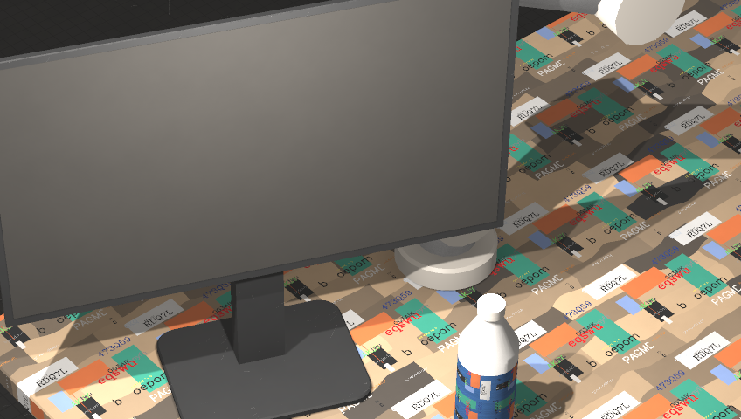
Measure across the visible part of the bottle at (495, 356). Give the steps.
Real size ~ 6.4 cm
Endpoints: (458, 355), (517, 358)
Apparent size = sqrt((517 - 458)**2 + (358 - 355)**2) = 59 px
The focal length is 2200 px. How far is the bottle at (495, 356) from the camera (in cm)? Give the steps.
Depth = focal length * real size / apparent size = 2200 * 6.4 / 59 = 238.6 cm
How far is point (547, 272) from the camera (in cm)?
265.1
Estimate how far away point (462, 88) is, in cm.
233.6
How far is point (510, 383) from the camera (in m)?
2.382
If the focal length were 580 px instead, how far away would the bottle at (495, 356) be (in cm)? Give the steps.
Depth = focal length * real size / apparent size = 580 * 6.4 / 59 = 62.9 cm
